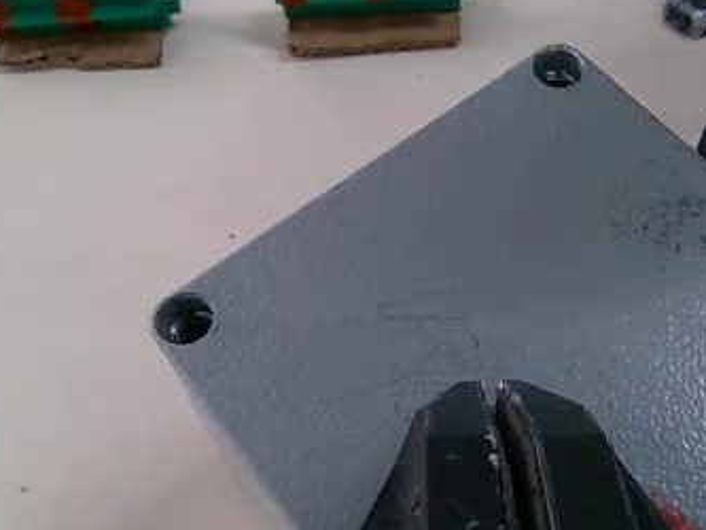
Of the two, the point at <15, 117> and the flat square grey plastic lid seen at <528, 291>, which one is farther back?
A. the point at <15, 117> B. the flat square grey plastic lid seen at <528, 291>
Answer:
A. the point at <15, 117>
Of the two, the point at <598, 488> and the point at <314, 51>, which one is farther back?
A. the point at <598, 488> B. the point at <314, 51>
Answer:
B. the point at <314, 51>
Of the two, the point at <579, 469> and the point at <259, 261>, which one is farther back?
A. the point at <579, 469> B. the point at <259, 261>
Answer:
B. the point at <259, 261>
